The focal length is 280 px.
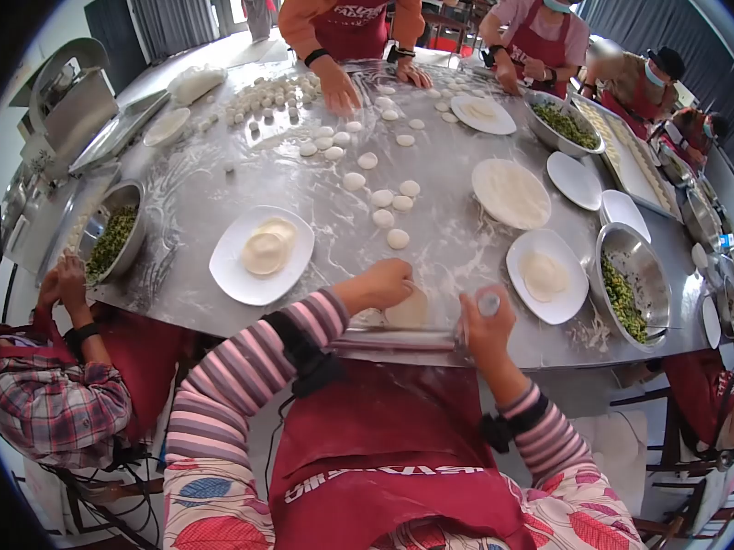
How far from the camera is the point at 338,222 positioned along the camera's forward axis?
0.51m

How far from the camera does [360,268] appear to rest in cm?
47.0

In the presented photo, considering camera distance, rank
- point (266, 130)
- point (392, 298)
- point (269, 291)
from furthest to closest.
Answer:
1. point (266, 130)
2. point (269, 291)
3. point (392, 298)

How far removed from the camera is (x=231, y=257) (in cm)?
46.4

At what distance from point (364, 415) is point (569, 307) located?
418 millimetres

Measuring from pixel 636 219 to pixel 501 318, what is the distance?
618 millimetres

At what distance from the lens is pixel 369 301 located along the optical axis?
34.2cm

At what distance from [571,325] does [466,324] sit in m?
0.28

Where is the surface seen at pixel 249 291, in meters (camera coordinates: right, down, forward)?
(-0.196, 0.026, 0.440)

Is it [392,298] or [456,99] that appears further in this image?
[456,99]

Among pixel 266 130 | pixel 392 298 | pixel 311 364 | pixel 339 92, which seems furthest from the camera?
pixel 266 130

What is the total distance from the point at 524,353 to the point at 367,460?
309mm

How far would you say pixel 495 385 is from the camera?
12.82 inches

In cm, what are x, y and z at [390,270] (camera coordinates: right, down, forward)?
(3.1, -0.6, 36.8)

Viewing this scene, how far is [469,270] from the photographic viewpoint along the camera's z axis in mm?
468

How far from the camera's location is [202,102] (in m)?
0.76

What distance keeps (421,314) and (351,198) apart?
0.848 ft

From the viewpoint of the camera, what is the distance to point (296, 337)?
0.28 m

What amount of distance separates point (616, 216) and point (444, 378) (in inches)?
23.26

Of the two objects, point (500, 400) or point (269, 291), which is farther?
point (269, 291)

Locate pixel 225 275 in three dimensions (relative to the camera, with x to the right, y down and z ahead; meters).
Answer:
(-0.246, 0.001, 0.446)

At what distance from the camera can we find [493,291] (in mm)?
328

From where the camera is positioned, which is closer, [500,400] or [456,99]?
[500,400]
